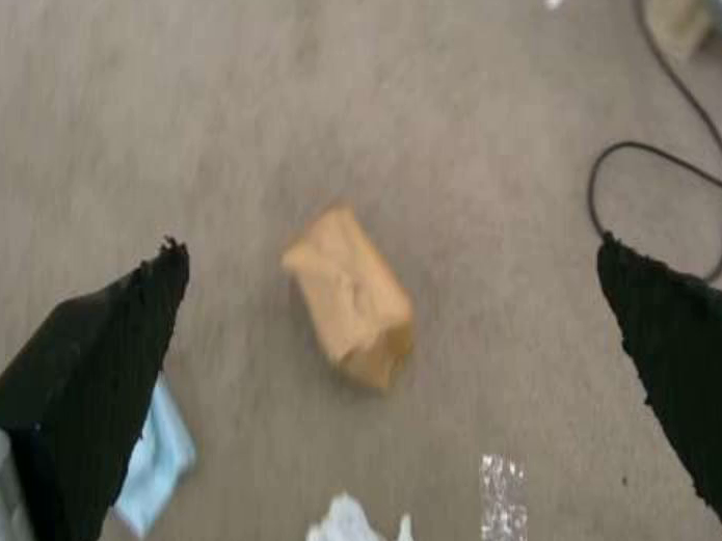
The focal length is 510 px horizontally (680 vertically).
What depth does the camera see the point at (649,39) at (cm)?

I'd estimate 87.4 centimeters.

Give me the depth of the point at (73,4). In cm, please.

About 73.9 centimeters.

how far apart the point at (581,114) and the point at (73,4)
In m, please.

The distance is about 0.772 meters.

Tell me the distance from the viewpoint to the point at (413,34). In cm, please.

It's 80.4 centimeters away.

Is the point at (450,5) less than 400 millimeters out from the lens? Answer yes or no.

no

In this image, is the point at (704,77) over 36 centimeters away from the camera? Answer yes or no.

yes

